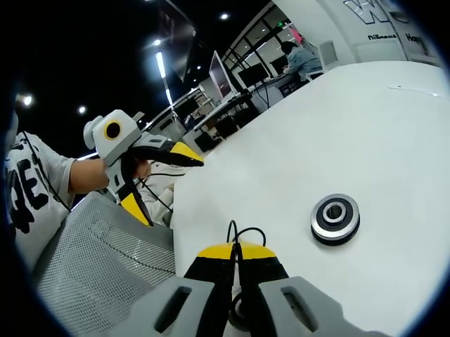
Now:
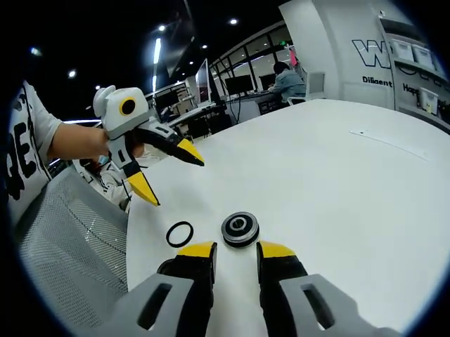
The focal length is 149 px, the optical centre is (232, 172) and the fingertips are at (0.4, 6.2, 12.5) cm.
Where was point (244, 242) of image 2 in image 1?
[343, 239]
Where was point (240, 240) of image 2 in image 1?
[339, 236]
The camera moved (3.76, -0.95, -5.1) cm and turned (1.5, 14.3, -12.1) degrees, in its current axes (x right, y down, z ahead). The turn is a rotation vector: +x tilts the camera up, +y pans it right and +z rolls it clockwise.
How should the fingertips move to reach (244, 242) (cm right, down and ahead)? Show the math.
Match in image 1: (343, 239)
Lens distortion: too large to triangulate
Depth by eye ~ 14.7 cm
Right of the camera ~ 1.3 cm
Down from the camera ~ 7.5 cm
From the fingertips = (right, down, depth) - fingertips = (1.3, 7.5, 14.7) - (0.4, 6.2, 12.5) = (0.9, 1.3, 2.2) cm
Would closing now pinch that exact spot? no
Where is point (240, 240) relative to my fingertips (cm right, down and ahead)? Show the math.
Match in image 1: (339, 236)
Lens distortion: too large to triangulate
Depth by eye ~ 14.6 cm
Right of the camera ~ 0.9 cm
Down from the camera ~ 7.1 cm
From the fingertips = (right, down, depth) - fingertips = (0.9, 7.1, 14.6) - (0.4, 6.2, 12.5) = (0.5, 0.9, 2.1) cm
Would closing now pinch that exact spot? no
